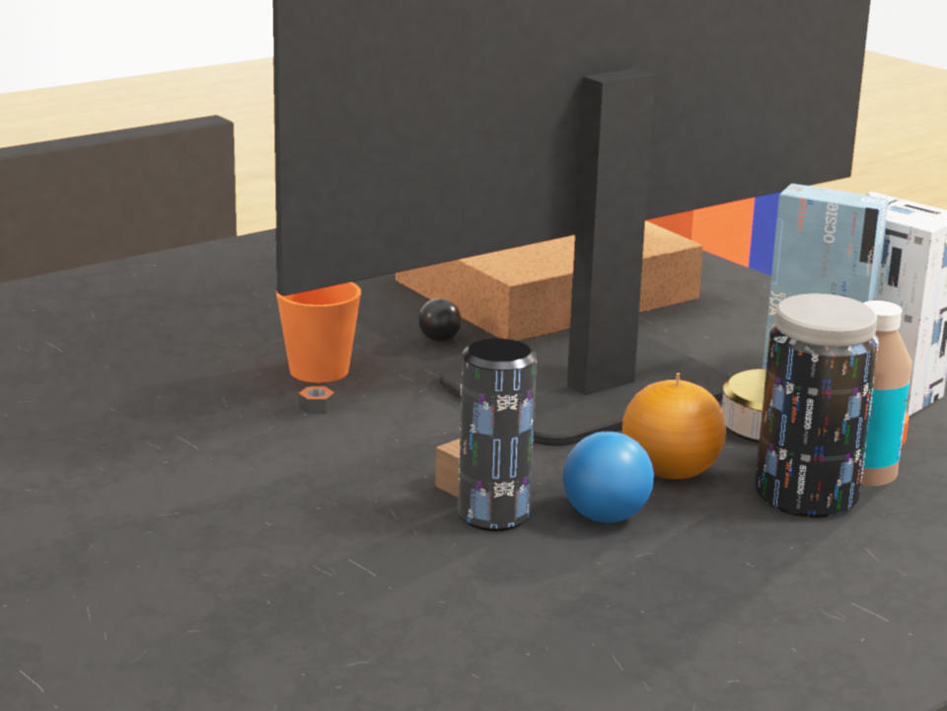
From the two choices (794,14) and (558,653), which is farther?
(794,14)

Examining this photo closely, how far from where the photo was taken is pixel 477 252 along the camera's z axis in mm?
1398

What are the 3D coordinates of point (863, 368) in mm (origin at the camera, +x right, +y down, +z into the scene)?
(283, 10, 1266)

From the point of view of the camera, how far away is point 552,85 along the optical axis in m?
1.387

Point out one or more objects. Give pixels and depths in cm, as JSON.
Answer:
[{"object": "jar", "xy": [816, 405], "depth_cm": 126.9}, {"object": "nut", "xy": [317, 400], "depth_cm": 145.4}]

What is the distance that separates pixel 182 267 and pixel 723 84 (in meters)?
0.603

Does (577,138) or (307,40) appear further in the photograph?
(577,138)

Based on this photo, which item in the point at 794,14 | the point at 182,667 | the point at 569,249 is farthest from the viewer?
the point at 569,249

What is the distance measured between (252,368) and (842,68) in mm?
596

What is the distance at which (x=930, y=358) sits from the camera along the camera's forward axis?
1.487m

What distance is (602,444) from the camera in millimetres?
1267

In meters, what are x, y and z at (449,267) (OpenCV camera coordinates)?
(-0.023, -0.085, 1.674)

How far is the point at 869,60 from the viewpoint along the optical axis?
22.044 ft

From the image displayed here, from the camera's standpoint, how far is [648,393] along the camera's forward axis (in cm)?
134.5

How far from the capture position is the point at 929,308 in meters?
1.459

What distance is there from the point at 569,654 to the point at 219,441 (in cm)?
40.5

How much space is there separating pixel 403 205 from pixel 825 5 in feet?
1.500

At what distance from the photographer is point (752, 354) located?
160.8 cm
